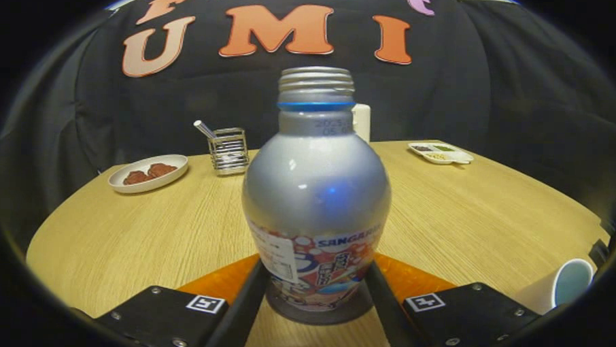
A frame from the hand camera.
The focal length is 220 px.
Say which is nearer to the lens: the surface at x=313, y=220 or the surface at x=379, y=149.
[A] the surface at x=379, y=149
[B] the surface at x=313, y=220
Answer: [B] the surface at x=313, y=220
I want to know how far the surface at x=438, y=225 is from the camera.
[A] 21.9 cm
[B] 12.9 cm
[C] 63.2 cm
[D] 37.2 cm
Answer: [A] 21.9 cm
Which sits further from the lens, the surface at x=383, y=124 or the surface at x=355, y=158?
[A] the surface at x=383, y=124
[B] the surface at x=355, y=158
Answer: [A] the surface at x=383, y=124
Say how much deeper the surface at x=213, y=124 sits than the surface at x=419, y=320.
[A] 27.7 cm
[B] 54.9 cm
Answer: [B] 54.9 cm
